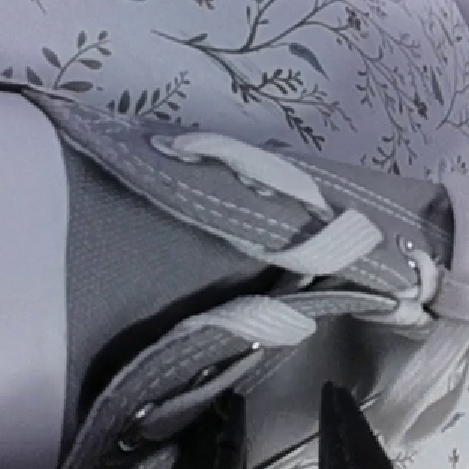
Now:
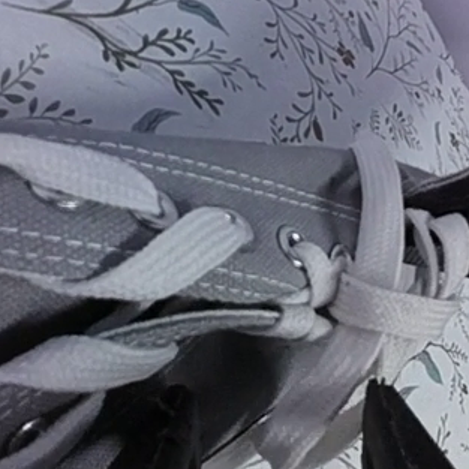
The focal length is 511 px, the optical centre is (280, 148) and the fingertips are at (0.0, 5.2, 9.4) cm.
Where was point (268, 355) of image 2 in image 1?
[368, 352]
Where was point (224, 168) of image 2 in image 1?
[358, 185]
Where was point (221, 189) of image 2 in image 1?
[357, 201]
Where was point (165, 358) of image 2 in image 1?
[311, 329]
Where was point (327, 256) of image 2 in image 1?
[432, 262]
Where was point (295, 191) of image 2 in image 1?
[405, 210]
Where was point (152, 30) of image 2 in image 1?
[269, 69]
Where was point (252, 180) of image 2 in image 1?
[377, 197]
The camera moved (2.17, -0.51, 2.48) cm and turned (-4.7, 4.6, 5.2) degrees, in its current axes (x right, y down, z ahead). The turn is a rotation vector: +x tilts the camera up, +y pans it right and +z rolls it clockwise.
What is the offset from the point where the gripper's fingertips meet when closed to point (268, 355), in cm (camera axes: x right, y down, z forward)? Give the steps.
Same point in image 1: (368, 352)
Lens distortion: too large to triangulate
Estimated depth ≈ 9.9 cm
Right of the camera ≈ -0.2 cm
Down from the camera ≈ 4.3 cm
From the fingertips = (right, down, depth) − fingertips = (-0.2, 4.3, 9.9) − (0.0, 5.2, 9.4) = (-0.2, -0.9, 0.5) cm
Between the fingers? maybe
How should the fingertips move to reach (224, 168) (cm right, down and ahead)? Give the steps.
Same point in image 1: (358, 185)
Lens distortion: small
Corrected for the turn = (358, 185) rotated by (4.7, -4.6, -5.2) degrees = (317, 138)
Shift in x = 317 − 224 = 93 px
Pixels from centre = 317 − 280 = 37 px
Depth = (focal length × move right − pixels from centre × move ahead) / shift = (511 × 2.17 − 37 × 2.48) / 93 = (1108.87 − 91.76) / 93 = 1017.11 / 93 = 10.9 cm
Right of the camera = (x − centre x) × depth / focal length = (224 − 280) × 10.9 / 511 = -1.2 cm
Down from the camera = (y − centre y) × depth / focal length = (168 − 148) × 10.9 / 511 = 0.4 cm
From the fingertips = (right, down, depth) − fingertips = (-1.2, 0.4, 10.9) − (0.0, 5.2, 9.4) = (-1.2, -4.8, 1.5) cm
Between the fingers? no
